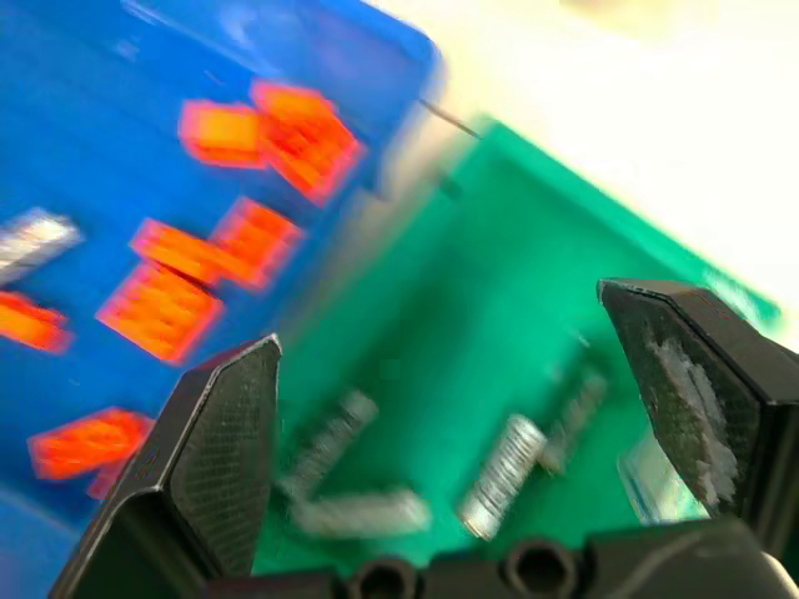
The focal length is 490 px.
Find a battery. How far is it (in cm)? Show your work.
Pixel: (514, 456)
Endpoints: (472, 532), (533, 422)
Apparent span = sqrt((533 - 472)^2 + (532 - 422)^2) = 126 px
Physical span: about 5.1 cm
Depth = focal length * physical span / apparent span = 490 * 5.1 / 126 = 19.8 cm
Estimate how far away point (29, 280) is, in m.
0.202
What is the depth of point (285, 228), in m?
0.217
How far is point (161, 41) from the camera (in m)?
0.243
